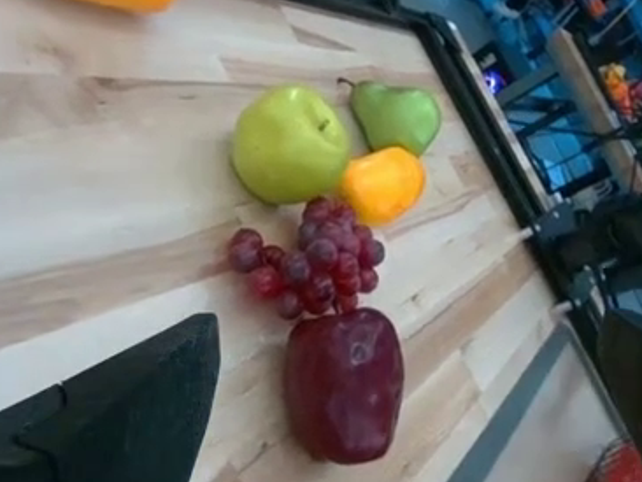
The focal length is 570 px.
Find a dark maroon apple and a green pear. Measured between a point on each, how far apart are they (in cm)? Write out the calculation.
Dark maroon apple: pixel (342, 374), depth ~ 29.7 cm
Green pear: pixel (397, 111), depth ~ 50.7 cm
Difference across the image ~ 18.9 cm
Depth difference = 50.7 - 29.7 = 21.0 cm
Total distance = sqrt(difference across the image**2 + depth difference**2) = sqrt(18.9**2 + 21.0**2) = 28.3 cm
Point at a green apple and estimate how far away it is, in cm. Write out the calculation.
Position in the image: (292, 137)
Edges: (238, 171), (340, 120)
Apparent size = sqrt((340 - 238)**2 + (171 - 120)**2) = 114 px
True size ~ 7.5 cm
Distance from the camera = focal length * true size / apparent size = 570 * 7.5 / 114 = 37.5 cm
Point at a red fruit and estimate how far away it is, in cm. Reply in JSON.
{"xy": [265, 283], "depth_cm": 32.7}
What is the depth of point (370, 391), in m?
0.30
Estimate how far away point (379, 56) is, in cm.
63.9
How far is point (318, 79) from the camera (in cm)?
51.4
